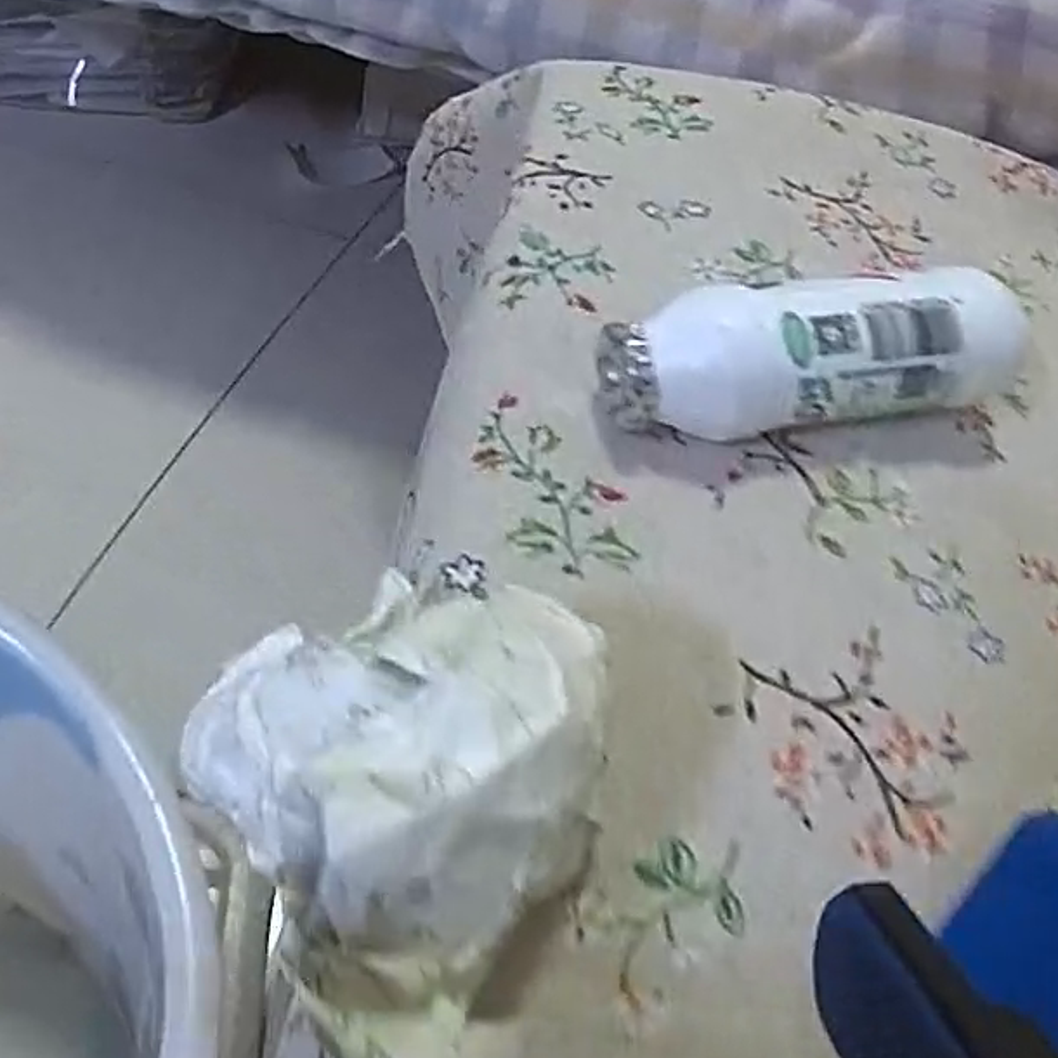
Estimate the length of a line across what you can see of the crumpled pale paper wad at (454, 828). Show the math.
True size: about 5.3 cm
Opposite edges: (284, 920), (605, 747)
Size in pixels = sqrt((605 - 284)^2 + (920 - 747)^2) = 365 px
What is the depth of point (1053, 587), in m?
0.237
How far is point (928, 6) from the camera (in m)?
0.355
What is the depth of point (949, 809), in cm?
19.8
